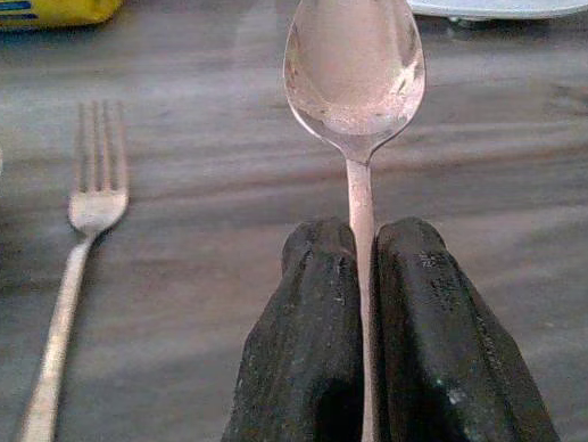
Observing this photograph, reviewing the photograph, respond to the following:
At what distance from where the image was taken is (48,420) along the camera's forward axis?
0.13 metres

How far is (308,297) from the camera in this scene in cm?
6.9

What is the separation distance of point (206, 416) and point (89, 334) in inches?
1.97

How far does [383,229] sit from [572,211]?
0.15 metres

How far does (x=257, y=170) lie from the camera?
0.734 ft

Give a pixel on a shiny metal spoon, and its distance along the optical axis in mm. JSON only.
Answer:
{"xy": [355, 55], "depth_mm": 134}

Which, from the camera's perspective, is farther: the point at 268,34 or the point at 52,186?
the point at 268,34

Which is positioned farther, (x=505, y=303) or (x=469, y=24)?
(x=469, y=24)

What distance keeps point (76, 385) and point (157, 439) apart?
31 mm

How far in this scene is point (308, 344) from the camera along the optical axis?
0.202ft

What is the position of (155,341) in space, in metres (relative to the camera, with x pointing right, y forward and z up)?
(-0.045, 0.152, -0.039)

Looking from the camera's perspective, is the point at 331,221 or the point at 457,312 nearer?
the point at 457,312

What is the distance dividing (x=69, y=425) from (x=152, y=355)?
2.8 centimetres

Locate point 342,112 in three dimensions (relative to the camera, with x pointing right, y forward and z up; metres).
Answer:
(0.014, 0.133, 0.032)

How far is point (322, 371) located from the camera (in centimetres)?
5.8

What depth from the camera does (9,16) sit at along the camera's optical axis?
32.2cm

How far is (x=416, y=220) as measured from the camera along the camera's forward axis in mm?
96

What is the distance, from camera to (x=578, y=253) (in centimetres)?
18.1
